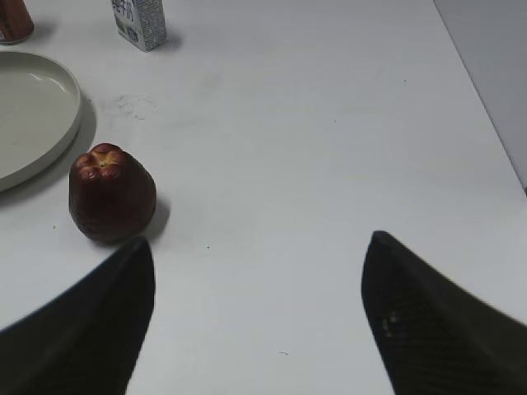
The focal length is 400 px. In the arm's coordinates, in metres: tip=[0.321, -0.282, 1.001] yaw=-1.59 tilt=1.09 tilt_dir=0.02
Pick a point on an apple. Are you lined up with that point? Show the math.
Apple: at (111, 195)
Spot straight below the gripper: below the picture
Offset right in the picture ≈ -0.125 m
Offset up in the picture ≈ 0.136 m
Picture right, in the arm's axes = (cos(yaw), sin(yaw)) = (cos(-1.59), sin(-1.59)) = (-0.019, -1.000)
Picture up, in the arm's axes = (-sin(yaw), cos(yaw)) = (1.000, -0.019)
Move = offset right · picture right + offset up · picture up = -0.125 · (-0.019, -1.000) + 0.136 · (1.000, -0.019) = (0.138, 0.122) m
Target = tip + move = (0.321, -0.282) + (0.138, 0.122) = (0.459, -0.160) m
Length of the move = √(0.138² + 0.122²) = 0.184 m
Lined up (within 0.02 m)? 0.184 ≥ 0.02, so no
